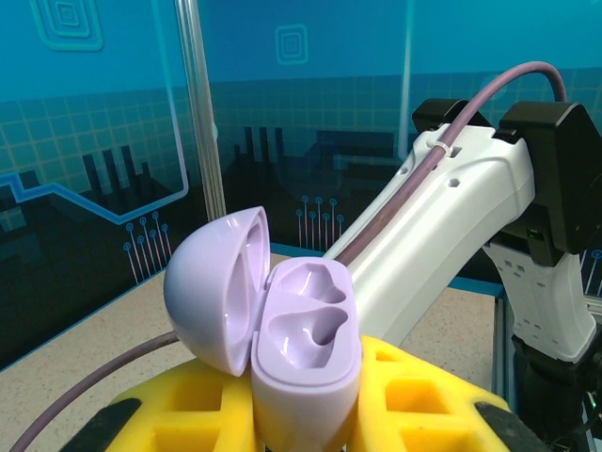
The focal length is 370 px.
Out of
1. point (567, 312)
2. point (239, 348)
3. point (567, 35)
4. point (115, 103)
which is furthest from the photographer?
point (115, 103)

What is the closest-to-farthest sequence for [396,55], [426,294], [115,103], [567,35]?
1. [426,294]
2. [567,35]
3. [396,55]
4. [115,103]

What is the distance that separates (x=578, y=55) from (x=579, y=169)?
0.520 meters

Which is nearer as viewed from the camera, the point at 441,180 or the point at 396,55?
the point at 441,180

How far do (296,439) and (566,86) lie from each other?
0.731 meters

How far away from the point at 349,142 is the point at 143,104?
45.5cm

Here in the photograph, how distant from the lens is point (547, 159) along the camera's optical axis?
18.7cm

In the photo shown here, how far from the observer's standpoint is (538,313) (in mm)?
334

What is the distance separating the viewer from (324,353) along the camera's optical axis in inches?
2.69

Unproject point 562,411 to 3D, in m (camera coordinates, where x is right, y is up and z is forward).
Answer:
(0.312, -0.222, 0.432)

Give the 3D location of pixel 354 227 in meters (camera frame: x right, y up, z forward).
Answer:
(0.029, -0.001, 0.203)

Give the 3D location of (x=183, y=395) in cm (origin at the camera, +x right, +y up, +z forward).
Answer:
(-2.2, -3.1, 6.7)

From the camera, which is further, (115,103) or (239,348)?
(115,103)

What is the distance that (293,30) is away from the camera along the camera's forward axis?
75.6 cm

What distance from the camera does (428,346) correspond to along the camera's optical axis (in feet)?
1.934

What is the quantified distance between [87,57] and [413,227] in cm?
73.1

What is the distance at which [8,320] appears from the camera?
613 millimetres

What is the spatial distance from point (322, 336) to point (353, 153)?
75.5cm

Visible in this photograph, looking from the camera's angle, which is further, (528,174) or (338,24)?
(338,24)

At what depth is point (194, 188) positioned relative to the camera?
961mm

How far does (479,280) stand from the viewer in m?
0.771

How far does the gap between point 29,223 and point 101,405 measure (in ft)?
1.094

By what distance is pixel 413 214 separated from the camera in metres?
0.188
